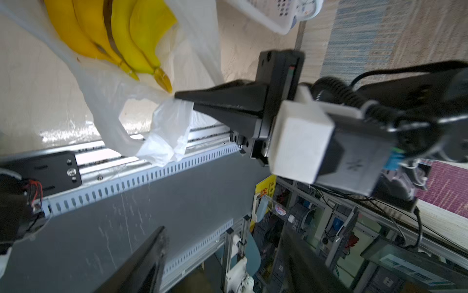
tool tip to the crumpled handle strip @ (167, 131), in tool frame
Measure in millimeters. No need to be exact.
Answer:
53 millimeters left, 30 millimeters up, 73 millimeters forward
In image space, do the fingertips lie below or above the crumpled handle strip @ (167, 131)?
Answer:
below
